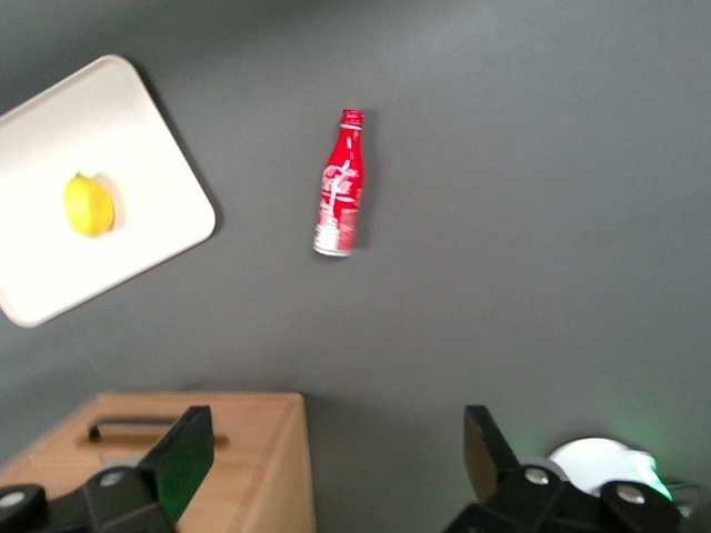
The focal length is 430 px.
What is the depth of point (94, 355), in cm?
67.4
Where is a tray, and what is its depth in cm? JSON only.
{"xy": [94, 124], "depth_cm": 58.4}
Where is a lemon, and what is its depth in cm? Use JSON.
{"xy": [87, 199], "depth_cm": 56.5}
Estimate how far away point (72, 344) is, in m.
0.670
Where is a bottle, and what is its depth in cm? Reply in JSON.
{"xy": [341, 183], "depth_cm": 54.5}
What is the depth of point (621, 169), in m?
0.579
